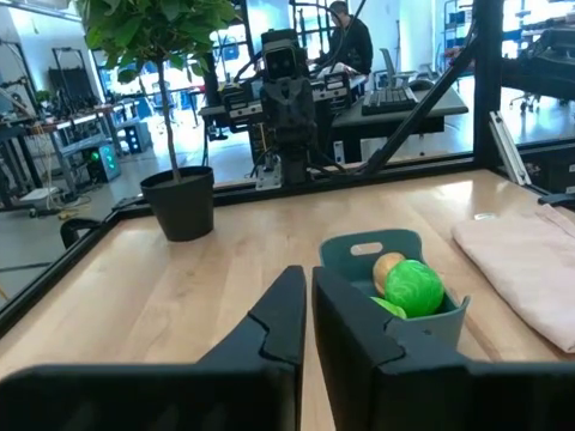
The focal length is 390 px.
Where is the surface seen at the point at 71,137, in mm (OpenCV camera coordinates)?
(-2661, -964, 4661)

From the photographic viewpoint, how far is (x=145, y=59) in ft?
1.727

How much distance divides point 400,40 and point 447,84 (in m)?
3.810

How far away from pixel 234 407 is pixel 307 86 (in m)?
0.568

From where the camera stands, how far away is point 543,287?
1.192ft

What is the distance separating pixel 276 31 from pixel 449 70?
32.6cm

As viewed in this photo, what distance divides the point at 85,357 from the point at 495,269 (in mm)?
425

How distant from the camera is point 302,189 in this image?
0.766 m

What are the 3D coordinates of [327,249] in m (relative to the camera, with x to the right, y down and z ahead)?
(0.043, 0.037, 0.421)

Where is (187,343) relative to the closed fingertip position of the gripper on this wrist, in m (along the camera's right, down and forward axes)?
(-0.106, 0.107, 0.271)

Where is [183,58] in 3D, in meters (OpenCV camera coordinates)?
(-0.149, -0.226, 0.551)

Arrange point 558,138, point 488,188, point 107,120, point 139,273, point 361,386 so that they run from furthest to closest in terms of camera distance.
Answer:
1. point 107,120
2. point 558,138
3. point 488,188
4. point 139,273
5. point 361,386

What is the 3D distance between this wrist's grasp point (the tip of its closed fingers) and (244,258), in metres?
0.440

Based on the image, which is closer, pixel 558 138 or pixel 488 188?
pixel 488 188

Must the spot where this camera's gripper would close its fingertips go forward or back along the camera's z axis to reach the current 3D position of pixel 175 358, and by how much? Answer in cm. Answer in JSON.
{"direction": "forward", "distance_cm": 25.2}

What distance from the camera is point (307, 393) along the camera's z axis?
0.305 meters

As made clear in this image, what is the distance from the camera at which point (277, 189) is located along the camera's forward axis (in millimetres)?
767

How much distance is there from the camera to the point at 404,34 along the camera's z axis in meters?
4.049

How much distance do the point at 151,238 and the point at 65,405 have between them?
25.81 inches

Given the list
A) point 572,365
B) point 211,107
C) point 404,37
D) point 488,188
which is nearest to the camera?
point 572,365

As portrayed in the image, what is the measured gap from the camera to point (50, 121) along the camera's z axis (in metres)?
4.203

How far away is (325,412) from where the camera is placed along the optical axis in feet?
0.940

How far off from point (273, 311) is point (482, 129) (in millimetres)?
784

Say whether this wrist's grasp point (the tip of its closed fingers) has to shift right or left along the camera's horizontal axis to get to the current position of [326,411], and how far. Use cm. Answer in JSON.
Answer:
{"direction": "right", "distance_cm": 2.2}

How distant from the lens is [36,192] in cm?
422.0

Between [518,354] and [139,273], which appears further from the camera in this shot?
[139,273]

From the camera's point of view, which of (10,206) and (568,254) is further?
(10,206)
